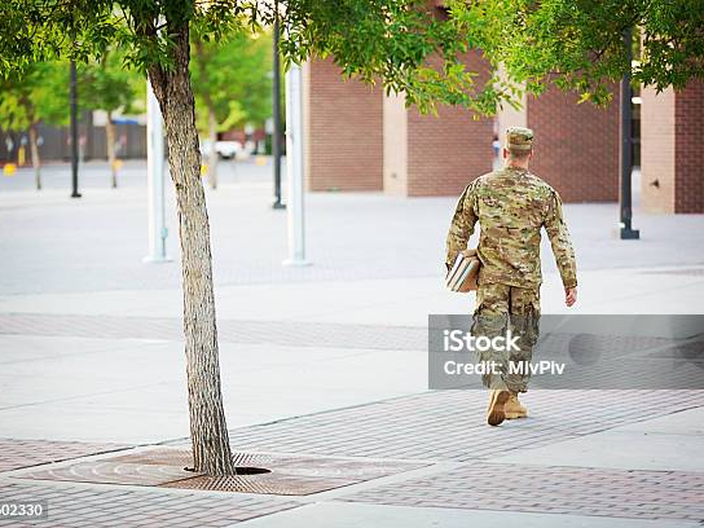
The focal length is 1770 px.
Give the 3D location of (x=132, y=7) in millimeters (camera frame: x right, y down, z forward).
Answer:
(-1122, -1314, 9050)

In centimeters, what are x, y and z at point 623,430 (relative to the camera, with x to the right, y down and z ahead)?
(163, 100, 1064)

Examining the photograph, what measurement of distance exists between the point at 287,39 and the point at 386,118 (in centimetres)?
3990

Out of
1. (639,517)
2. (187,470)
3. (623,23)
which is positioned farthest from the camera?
(623,23)

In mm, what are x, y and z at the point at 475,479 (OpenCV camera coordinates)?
(630, 1098, 9006)

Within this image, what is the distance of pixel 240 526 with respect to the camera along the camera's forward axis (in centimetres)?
782

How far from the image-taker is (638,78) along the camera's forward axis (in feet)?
46.4

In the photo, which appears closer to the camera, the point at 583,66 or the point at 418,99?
the point at 418,99

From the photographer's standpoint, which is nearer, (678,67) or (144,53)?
(144,53)

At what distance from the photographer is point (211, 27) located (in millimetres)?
10151

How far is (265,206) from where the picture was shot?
42694 mm

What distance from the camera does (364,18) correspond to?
9.41 metres

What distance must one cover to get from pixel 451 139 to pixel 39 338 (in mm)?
32329

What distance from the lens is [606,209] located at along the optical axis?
130 ft

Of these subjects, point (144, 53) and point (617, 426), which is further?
point (617, 426)

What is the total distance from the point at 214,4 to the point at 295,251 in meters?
14.3

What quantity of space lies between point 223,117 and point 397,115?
51.1 feet

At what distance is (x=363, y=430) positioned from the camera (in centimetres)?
1082

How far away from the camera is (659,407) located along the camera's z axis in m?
11.6

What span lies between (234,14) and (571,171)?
109 ft

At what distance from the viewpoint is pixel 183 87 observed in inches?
371

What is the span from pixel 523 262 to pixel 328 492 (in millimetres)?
2760

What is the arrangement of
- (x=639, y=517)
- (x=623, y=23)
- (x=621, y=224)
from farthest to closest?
(x=621, y=224) → (x=623, y=23) → (x=639, y=517)
